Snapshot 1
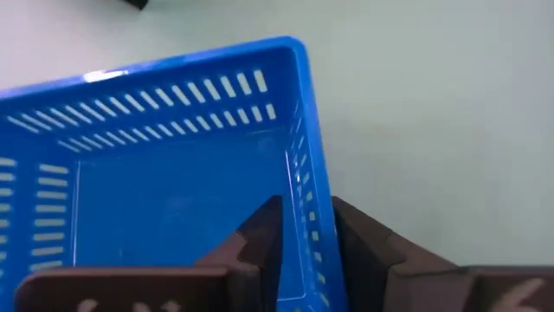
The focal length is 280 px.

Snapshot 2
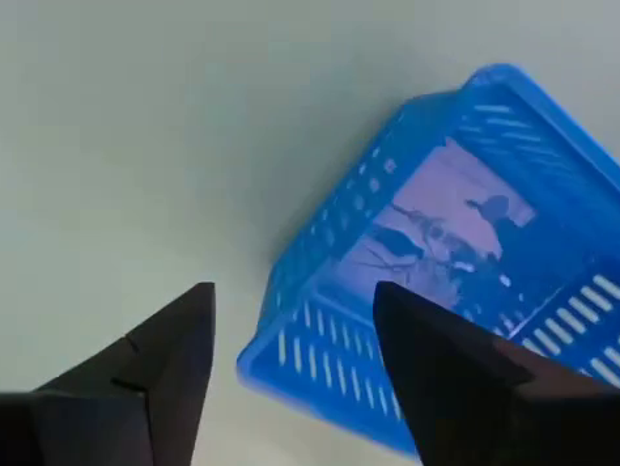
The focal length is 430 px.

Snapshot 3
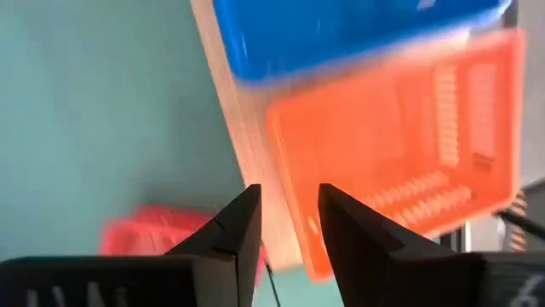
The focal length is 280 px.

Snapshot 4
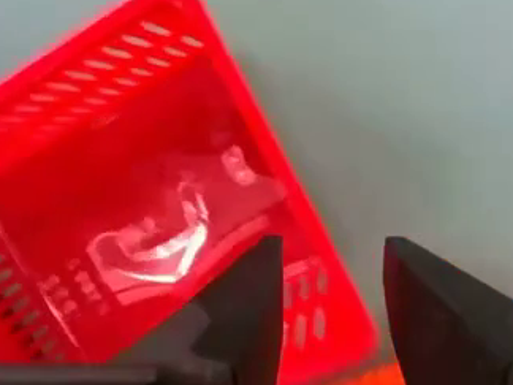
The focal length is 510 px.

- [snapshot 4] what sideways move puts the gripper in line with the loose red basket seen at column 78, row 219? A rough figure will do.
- Should be 96 mm left.
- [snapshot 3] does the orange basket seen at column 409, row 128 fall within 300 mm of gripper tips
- yes
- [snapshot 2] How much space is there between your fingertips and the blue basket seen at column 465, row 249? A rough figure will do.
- The fingertips are 99 mm from the blue basket seen at column 465, row 249.
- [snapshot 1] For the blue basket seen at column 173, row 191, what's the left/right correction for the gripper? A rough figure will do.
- Should be 70 mm left.
